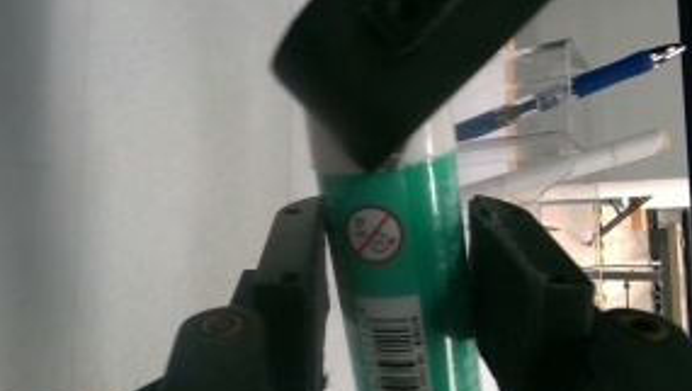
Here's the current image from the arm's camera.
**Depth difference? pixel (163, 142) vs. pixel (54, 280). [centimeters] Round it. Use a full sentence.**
Pixel (163, 142) is more remote from the camera than pixel (54, 280) by 3cm.

